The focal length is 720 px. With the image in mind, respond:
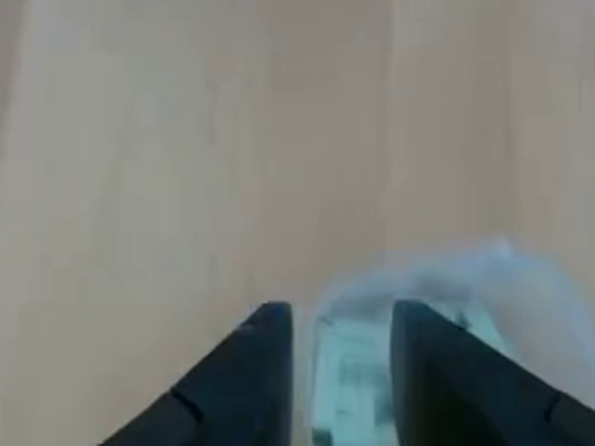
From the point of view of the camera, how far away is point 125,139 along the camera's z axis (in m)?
0.257

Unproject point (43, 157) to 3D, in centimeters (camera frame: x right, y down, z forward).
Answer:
(-9.0, -2.3, 25.3)

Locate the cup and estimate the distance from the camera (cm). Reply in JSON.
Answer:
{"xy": [558, 337], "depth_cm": 25.1}

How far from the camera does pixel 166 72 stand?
0.866 feet

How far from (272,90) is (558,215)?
112 millimetres

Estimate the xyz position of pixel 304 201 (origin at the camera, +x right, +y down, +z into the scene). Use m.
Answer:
(0.002, -0.008, 0.256)

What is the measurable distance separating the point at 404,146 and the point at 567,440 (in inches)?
8.02

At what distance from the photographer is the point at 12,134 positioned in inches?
10.00

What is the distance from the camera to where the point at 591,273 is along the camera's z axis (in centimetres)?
25.7

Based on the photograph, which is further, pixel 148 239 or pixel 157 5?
pixel 157 5

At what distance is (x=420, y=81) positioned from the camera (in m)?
0.270

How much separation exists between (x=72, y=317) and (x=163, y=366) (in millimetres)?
35

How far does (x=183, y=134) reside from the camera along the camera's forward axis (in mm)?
259

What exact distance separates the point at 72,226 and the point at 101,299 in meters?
0.028

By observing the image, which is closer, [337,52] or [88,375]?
[88,375]

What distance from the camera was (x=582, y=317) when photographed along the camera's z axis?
9.97 inches

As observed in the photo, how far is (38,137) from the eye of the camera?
0.835ft
